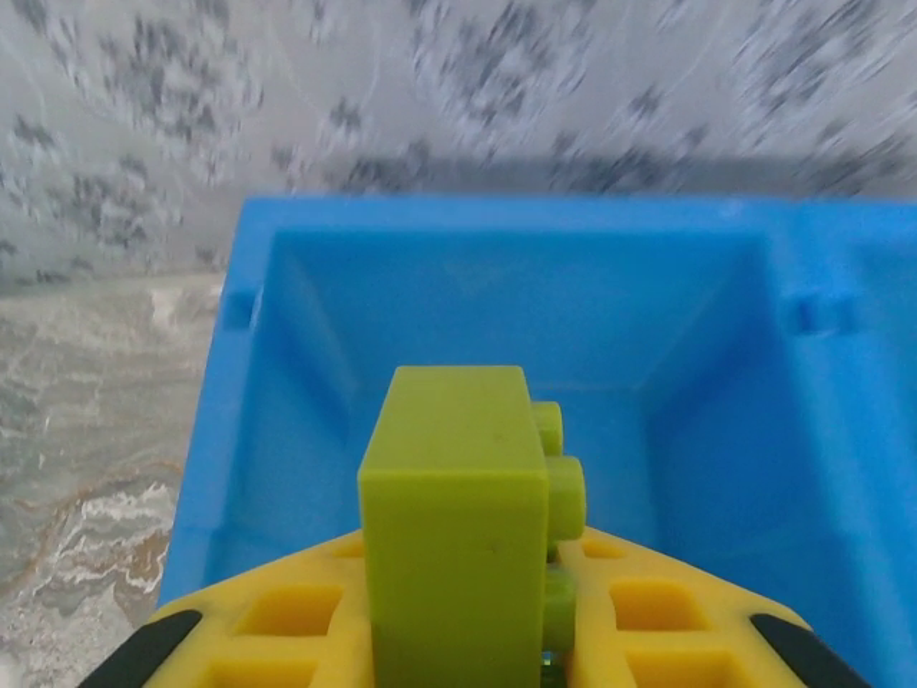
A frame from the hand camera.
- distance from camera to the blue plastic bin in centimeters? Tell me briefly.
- 16.4 cm or so.
